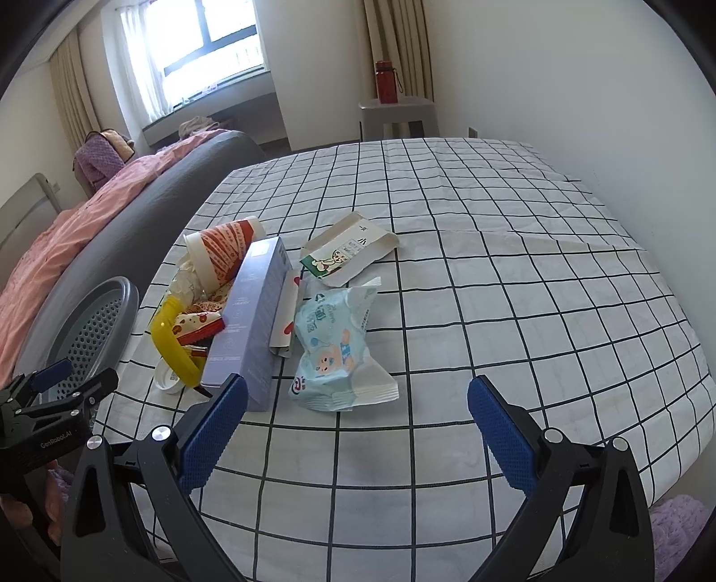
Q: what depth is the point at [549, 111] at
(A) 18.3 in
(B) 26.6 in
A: A
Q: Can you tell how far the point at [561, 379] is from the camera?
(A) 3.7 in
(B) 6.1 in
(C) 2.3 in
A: B
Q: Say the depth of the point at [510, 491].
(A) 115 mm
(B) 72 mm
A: A
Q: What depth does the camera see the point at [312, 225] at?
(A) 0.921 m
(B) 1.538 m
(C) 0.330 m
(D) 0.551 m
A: C
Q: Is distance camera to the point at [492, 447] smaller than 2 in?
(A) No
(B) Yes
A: A
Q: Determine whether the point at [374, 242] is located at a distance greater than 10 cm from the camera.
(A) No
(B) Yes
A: B
